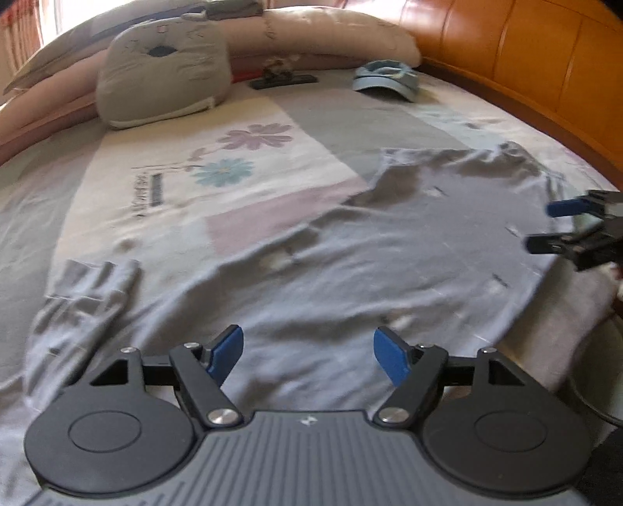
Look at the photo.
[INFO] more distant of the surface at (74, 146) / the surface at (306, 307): surface at (74, 146)
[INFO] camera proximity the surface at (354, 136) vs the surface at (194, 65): surface at (354, 136)
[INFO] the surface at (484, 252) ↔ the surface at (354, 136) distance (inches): 10.0
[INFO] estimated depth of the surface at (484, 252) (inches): 9.1
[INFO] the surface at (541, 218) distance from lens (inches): 10.8
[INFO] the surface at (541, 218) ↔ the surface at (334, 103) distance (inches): 16.4
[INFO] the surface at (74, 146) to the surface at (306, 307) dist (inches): 23.5
